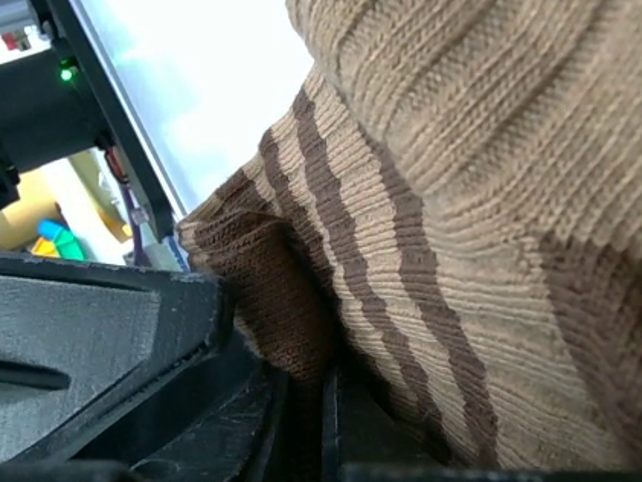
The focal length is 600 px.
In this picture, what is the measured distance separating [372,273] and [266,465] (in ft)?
0.14

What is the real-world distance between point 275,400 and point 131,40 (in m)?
0.21

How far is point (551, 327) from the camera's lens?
7.2cm

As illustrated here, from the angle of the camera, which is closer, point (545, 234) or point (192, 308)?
point (545, 234)

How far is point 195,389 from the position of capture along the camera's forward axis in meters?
0.13

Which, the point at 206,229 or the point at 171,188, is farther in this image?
the point at 171,188

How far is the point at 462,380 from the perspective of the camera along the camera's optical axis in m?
0.10

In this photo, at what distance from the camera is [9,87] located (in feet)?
1.16

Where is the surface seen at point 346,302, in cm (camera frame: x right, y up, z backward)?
(0.5, -1.3, -12.2)

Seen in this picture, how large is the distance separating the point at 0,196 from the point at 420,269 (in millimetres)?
336

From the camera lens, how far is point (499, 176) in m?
0.07

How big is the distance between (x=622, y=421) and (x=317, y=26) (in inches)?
2.41

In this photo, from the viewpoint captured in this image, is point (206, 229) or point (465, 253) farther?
point (206, 229)

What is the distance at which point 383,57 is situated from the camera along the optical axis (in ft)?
0.25

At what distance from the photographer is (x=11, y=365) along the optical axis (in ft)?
0.41

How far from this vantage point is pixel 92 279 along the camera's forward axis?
0.12m

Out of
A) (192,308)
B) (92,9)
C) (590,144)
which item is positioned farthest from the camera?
(92,9)

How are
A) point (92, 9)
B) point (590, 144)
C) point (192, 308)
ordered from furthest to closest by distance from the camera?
point (92, 9)
point (192, 308)
point (590, 144)

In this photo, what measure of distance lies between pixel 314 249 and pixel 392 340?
0.03 metres

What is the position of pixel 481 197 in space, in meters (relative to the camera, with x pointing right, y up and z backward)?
(0.020, 0.005, -0.073)

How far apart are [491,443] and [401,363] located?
23 mm

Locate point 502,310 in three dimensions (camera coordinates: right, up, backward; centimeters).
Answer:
(2.5, -0.9, -8.0)

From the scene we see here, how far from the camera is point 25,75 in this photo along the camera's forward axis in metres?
0.36
